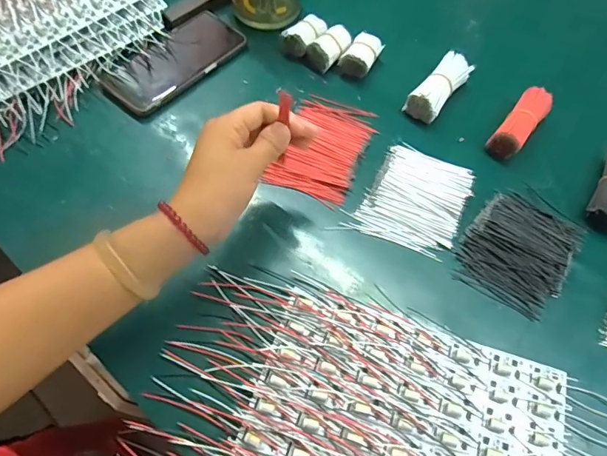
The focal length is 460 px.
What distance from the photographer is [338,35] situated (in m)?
0.53

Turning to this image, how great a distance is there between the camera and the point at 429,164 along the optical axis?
1.543ft

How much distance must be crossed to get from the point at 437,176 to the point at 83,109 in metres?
0.38

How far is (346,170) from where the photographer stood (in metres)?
0.47

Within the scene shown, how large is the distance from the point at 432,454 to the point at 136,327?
0.26 meters

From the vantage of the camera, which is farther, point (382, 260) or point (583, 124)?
point (583, 124)

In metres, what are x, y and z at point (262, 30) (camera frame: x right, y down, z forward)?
(-0.051, -0.249, 0.580)

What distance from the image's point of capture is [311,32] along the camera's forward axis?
53.3cm

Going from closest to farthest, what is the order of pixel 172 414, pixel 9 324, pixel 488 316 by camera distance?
pixel 9 324 < pixel 172 414 < pixel 488 316

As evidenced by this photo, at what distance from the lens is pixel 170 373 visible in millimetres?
370

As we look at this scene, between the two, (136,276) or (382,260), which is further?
(382,260)

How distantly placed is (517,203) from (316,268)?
0.21m

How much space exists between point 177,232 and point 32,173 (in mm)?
230

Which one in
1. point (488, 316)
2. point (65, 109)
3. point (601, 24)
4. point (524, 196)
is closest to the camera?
point (488, 316)

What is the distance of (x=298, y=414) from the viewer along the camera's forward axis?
357 mm

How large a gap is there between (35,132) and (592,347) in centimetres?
58.0

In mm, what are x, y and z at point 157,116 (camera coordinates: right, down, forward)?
(-158, -121, 506)

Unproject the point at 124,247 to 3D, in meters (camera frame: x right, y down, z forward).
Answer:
(-0.126, 0.014, 0.330)

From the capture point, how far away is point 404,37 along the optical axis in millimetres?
575

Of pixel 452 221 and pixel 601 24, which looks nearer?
pixel 452 221

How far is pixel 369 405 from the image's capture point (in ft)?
1.18

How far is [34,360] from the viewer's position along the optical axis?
1.030ft

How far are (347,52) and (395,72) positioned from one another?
64mm
